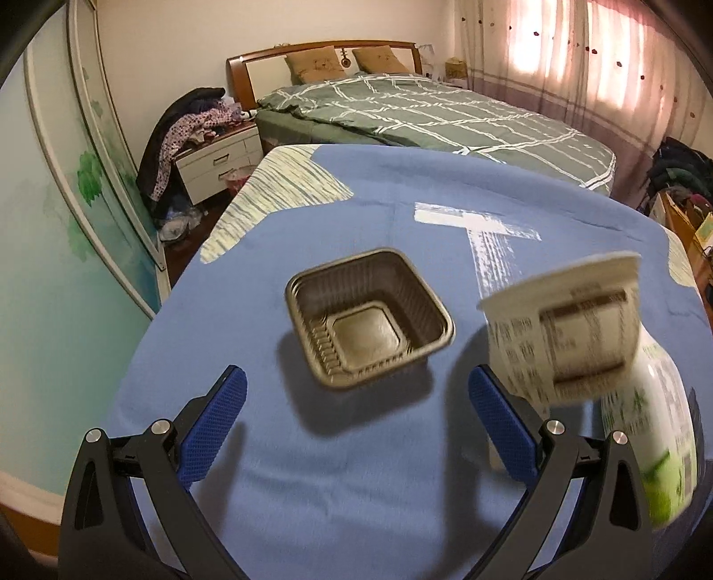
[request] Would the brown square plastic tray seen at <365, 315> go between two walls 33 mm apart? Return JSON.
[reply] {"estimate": false}
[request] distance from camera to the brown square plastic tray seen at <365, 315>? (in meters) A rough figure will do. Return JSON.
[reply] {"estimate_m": 0.16}
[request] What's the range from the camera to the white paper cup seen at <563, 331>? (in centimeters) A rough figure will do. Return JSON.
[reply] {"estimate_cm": 8}
